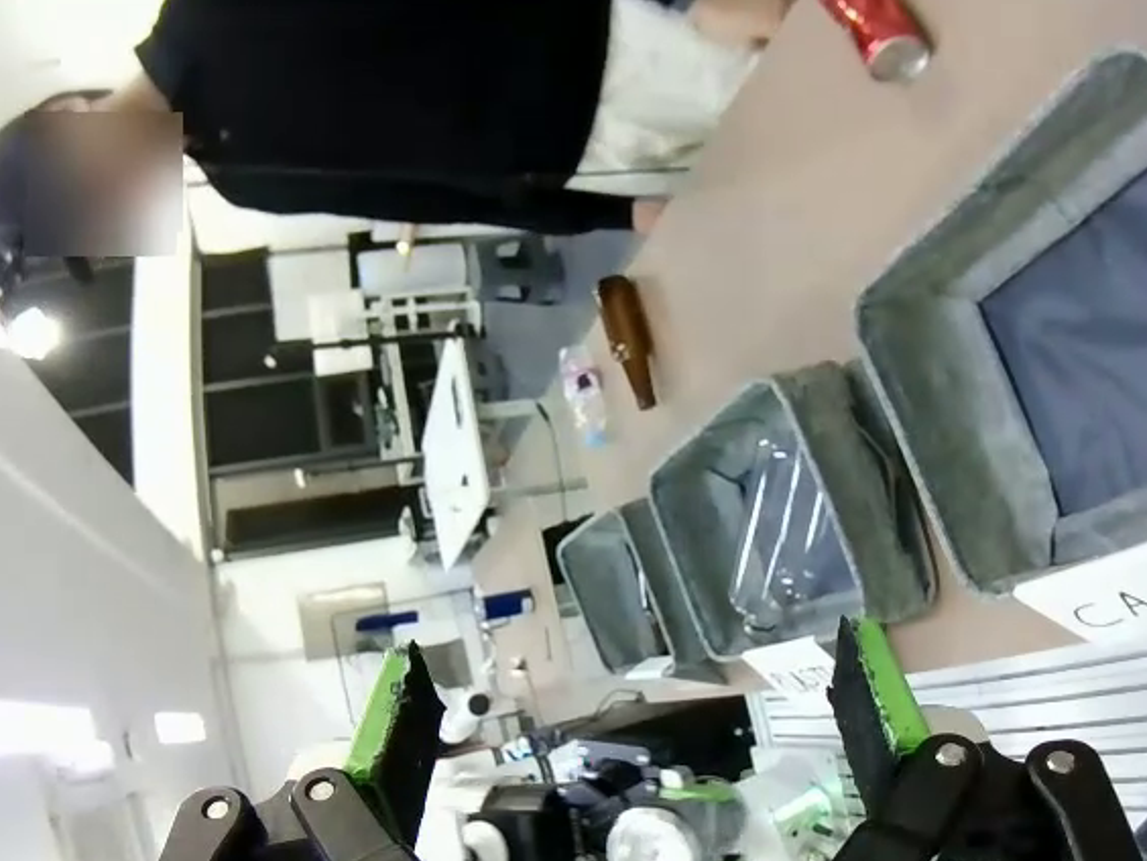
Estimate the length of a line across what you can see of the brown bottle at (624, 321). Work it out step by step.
Physical size ≈ 19.2 cm
Opposite edges: (611, 275), (649, 408)
Size in the image = √((649 - 611)² + (408 - 275)²) = 138 px
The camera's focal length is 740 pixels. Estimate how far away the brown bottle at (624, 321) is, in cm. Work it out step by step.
Depth = focal length · physical size / size in the image = 740 · 19.2 / 138 = 103.0 cm
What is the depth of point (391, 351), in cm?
551.6
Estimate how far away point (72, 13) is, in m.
2.372
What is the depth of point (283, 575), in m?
5.694
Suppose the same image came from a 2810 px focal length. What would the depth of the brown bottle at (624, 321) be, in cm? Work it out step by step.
Depth = focal length · physical size / size in the image = 2810 · 19.2 / 138 = 391.0 cm
